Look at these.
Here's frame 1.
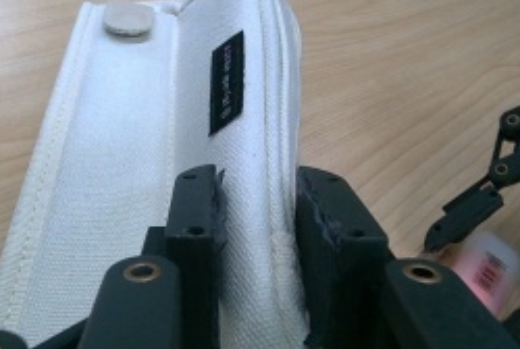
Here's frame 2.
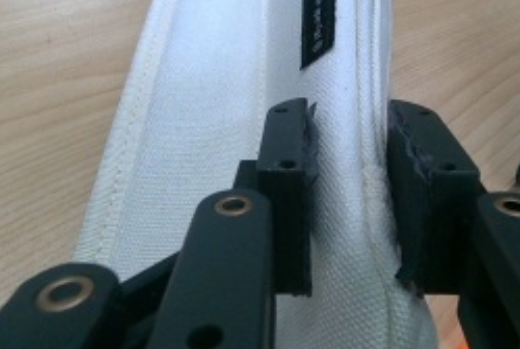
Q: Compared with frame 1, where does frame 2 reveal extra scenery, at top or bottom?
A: bottom
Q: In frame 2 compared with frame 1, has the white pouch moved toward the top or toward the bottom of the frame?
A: toward the top
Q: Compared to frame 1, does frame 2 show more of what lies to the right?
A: no
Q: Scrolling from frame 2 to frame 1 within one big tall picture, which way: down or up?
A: up
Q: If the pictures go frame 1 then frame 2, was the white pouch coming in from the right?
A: no
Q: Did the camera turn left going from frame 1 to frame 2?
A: yes
